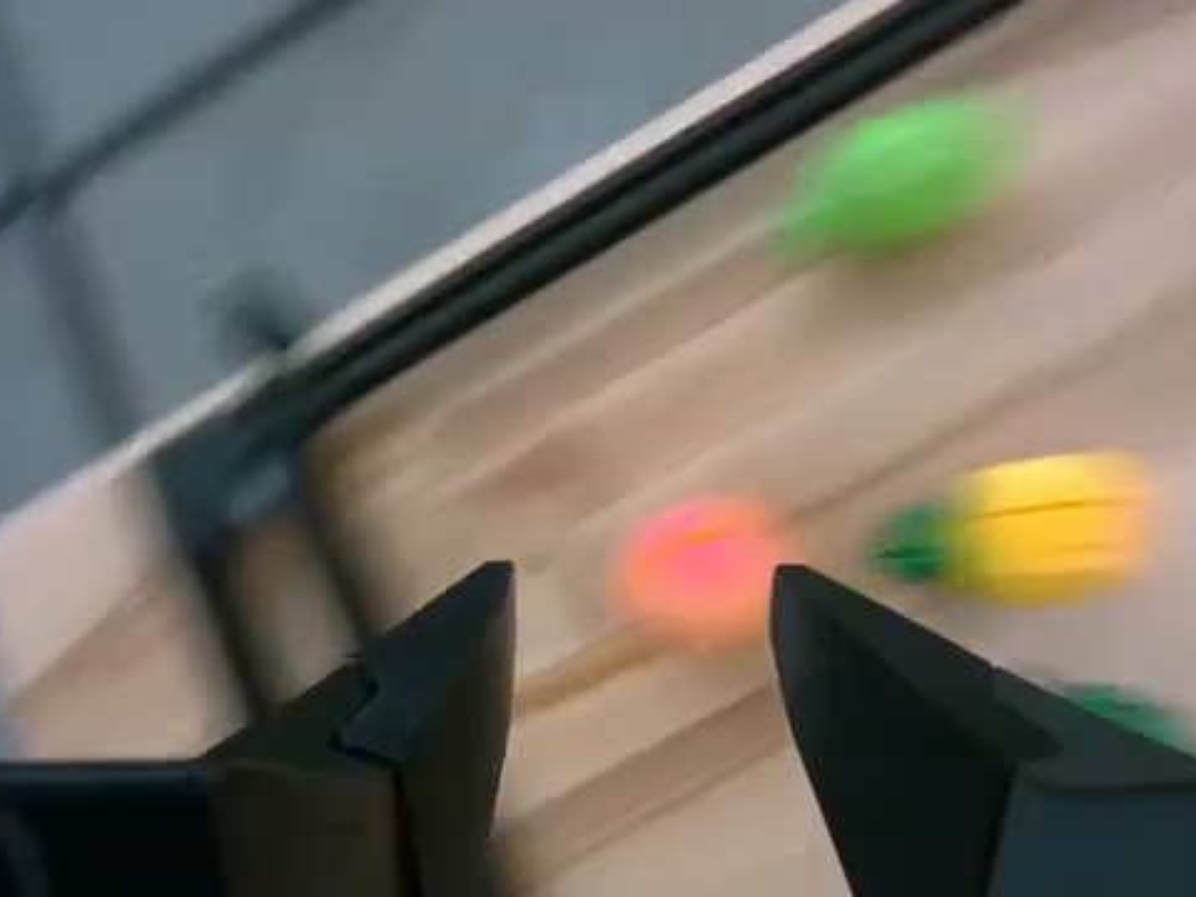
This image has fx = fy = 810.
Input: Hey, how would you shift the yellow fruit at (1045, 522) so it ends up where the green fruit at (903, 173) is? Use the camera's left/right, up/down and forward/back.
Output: left: 0.033 metres; up: 0.117 metres; forward: 0.026 metres
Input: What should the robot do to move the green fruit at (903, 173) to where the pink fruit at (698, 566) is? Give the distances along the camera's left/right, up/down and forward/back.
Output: left: 0.067 metres; down: 0.137 metres; forward: 0.019 metres
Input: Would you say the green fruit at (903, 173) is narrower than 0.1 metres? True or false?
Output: true
